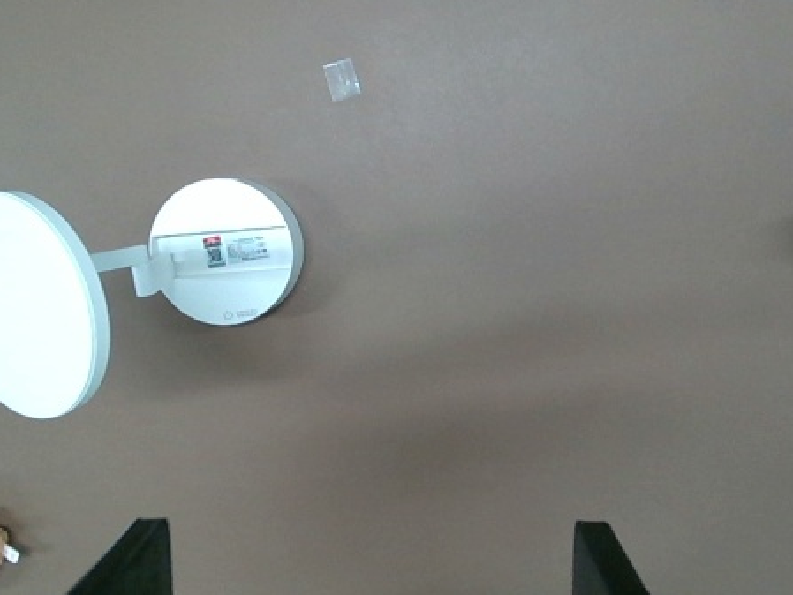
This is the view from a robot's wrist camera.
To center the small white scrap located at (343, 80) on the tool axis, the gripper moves 5 centimeters left and 19 centimeters up.
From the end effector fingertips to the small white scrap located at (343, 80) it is 45 centimeters.
